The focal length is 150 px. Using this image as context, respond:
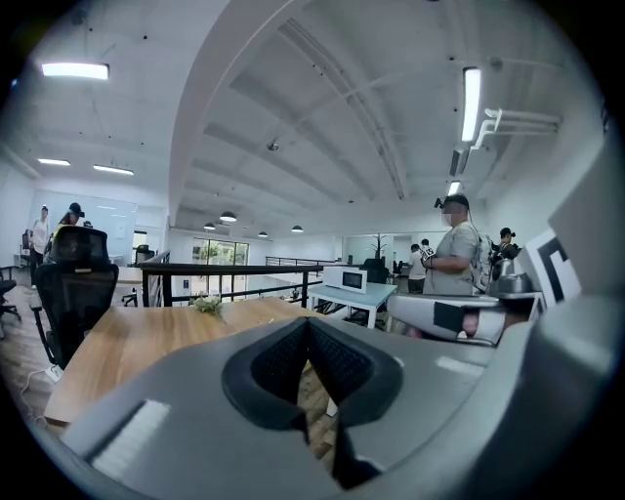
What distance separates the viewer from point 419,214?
15.728ft

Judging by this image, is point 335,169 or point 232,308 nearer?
point 232,308

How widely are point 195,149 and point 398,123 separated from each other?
4.632 metres

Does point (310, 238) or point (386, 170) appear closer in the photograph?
point (386, 170)

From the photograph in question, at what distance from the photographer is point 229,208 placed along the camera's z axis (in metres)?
6.143

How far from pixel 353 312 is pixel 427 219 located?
186.34 inches

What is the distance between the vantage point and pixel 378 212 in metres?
5.562

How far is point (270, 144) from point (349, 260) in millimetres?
4996

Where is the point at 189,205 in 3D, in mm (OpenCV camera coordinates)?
(-5341, -1876, 5311)

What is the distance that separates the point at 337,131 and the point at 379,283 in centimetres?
303.1

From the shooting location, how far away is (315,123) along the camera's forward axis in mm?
2363

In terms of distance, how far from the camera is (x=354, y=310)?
2636 mm

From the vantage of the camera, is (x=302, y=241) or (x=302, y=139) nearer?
(x=302, y=139)

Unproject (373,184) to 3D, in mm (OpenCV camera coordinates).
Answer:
(2119, -2161, 4529)

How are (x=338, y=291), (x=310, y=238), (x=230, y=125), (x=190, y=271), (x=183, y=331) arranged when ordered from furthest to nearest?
(x=310, y=238) > (x=230, y=125) > (x=338, y=291) > (x=190, y=271) > (x=183, y=331)

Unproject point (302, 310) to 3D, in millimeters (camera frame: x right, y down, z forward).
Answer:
(-61, 446, 1006)

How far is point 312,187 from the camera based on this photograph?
5070 millimetres

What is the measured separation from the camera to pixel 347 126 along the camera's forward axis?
2361 millimetres

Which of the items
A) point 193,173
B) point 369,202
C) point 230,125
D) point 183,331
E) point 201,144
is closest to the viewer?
point 183,331

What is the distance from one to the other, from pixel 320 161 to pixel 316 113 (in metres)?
1.528

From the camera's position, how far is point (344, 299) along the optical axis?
4.588 ft

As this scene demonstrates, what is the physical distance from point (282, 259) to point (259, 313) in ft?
20.743

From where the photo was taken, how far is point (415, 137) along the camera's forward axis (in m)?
2.229
